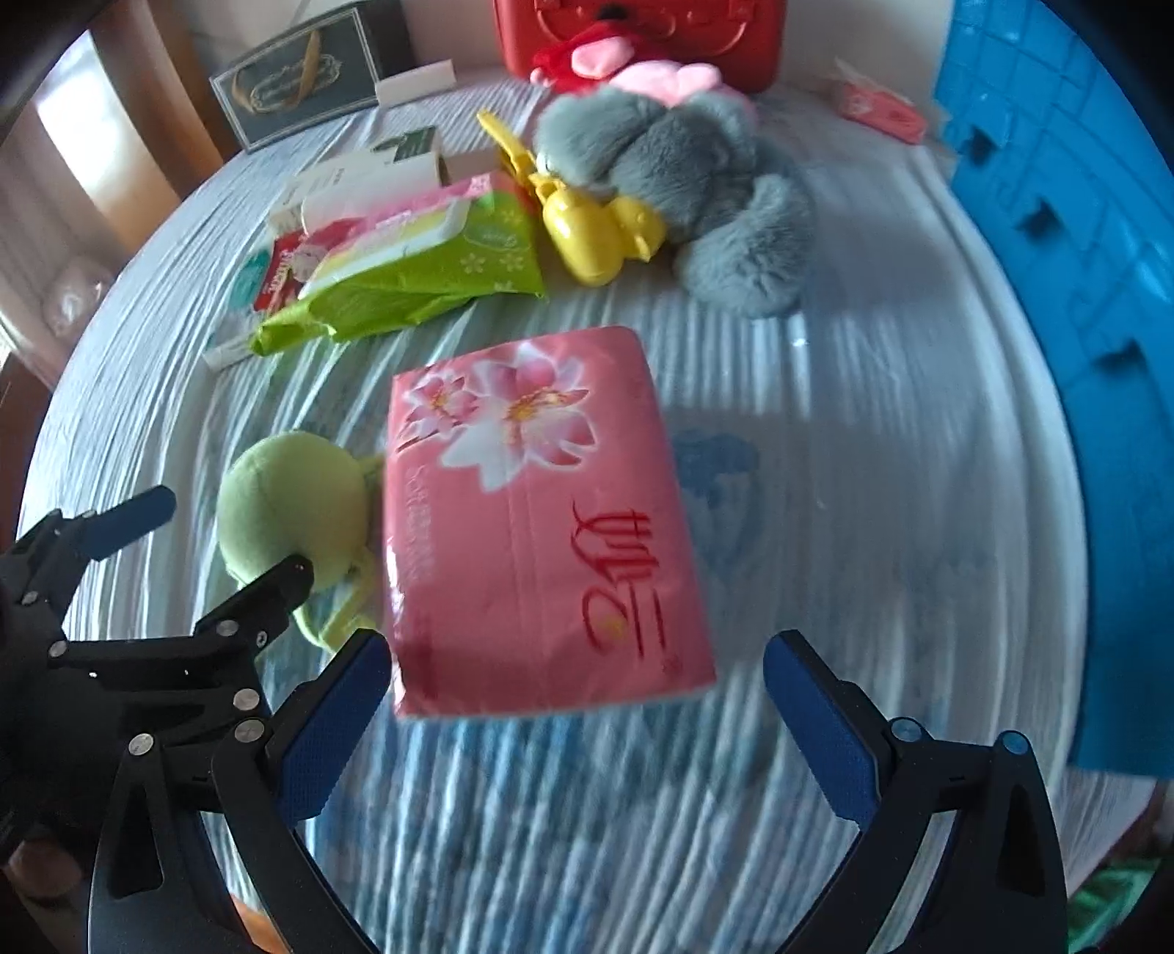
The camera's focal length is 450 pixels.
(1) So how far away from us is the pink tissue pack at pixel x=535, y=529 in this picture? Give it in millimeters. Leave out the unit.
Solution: 115
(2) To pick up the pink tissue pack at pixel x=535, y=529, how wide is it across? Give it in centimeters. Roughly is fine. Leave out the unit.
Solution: 8
